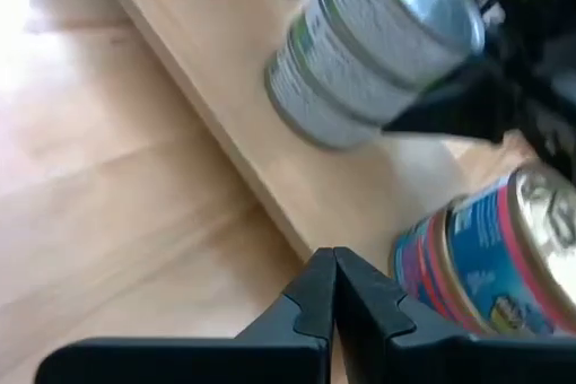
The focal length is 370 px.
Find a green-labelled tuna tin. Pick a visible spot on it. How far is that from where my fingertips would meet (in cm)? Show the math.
Where the fingertips would meet: at (336, 265), depth ~ 11.0 cm
Green-labelled tuna tin: at (314, 114), depth ~ 22.3 cm
Ahead = object depth - fingertip depth = 22.3 - 11.0 = 11.3 cm
Right of the fingertips ~ -0.3 cm
Down from the fingertips ~ -7.2 cm
Total distance = sqrt(ahead**2 + right**2 + down**2) = sqrt(11.3**2 + (-0.3)**2 + (-7.2)**2) = 13.4 cm
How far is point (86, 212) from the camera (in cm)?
18.2
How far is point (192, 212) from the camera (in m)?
0.214
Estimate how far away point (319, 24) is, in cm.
19.1
